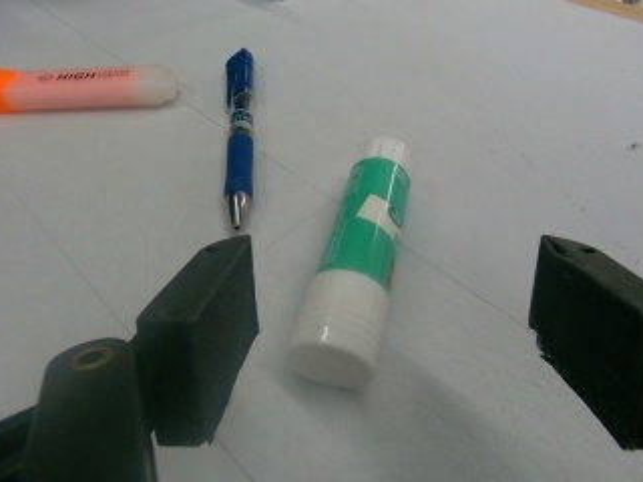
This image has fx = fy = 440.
Q1. please estimate depth for the blue pen at <240, 129>
(in cm) Reply in plain English.
A1. It's about 20.7 centimetres away.

Q2. Looking at this photo, is the spot at pixel <91, 264> farther from the camera than the glue stick at <360, 258>?
A2. Yes.

Q3. From this vantage point, how far off is the spot at pixel <350, 23> (cm)? Reply in plain English.
A3. 30.7 centimetres, roughly.

Q4. Looking at this photo, what's the depth of the spot at pixel <236, 270> (cm)? Reply in plain English.
A4. That's 8.8 centimetres.

Q5. Less than 4 centimetres between the lens and the spot at pixel <607, 268>?
A5. No.

Q6. depth of the spot at pixel <595, 342>
(in cm) Reply in plain English.
A6. The spot at pixel <595, 342> sits about 7.4 centimetres away.

